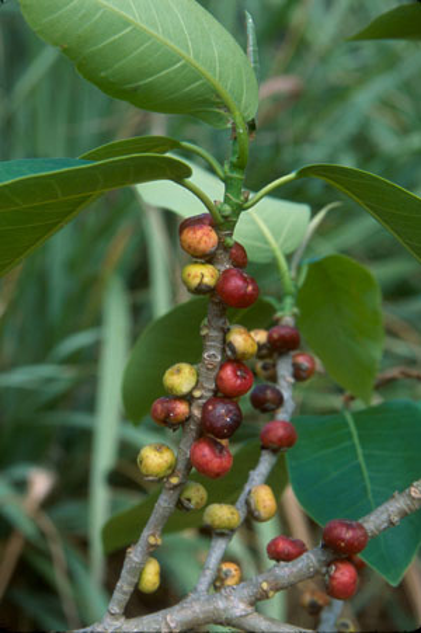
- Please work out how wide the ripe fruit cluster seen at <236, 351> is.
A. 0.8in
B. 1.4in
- A
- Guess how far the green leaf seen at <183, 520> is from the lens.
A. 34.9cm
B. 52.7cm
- A
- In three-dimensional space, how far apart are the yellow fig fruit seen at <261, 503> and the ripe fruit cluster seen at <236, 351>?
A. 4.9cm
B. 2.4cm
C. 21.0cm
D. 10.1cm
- A
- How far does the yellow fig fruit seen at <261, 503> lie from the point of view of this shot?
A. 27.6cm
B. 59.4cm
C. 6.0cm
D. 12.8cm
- A
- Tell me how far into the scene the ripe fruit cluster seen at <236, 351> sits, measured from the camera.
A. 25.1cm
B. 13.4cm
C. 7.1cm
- A
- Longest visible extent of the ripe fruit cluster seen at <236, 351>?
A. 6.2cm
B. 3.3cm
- A
